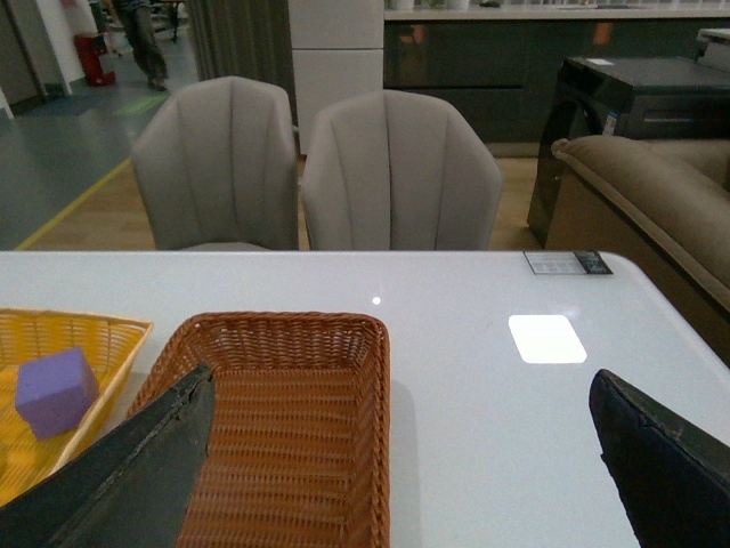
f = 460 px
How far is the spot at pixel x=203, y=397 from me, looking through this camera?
92 mm
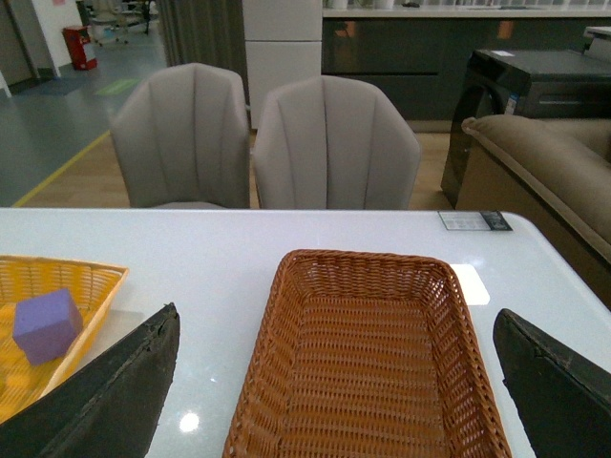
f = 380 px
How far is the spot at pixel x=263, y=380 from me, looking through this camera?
417 mm
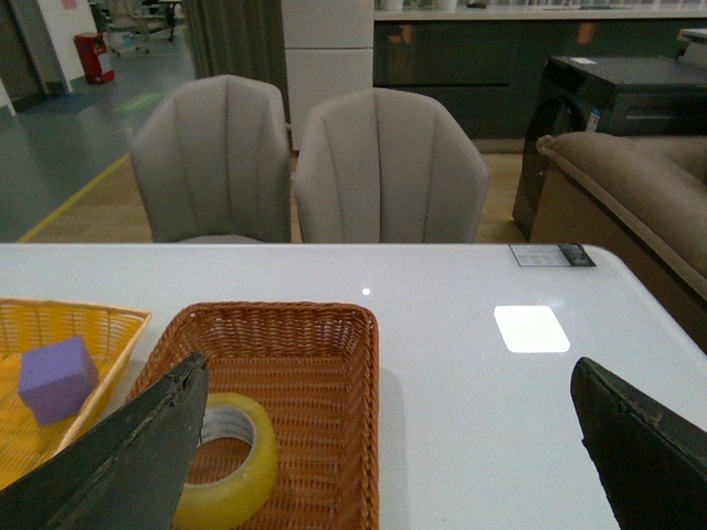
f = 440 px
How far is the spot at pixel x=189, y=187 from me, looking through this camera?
1290 mm
